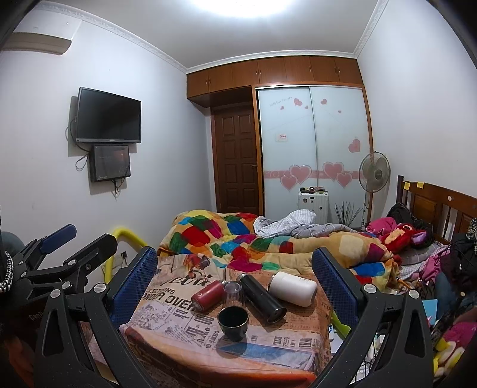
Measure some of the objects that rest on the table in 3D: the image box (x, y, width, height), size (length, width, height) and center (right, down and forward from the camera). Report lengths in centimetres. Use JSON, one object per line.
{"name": "black cup", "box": [217, 306, 32, 36], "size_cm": [7.2, 6.5, 8.8], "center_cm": [-0.6, 32.9, 37.0]}

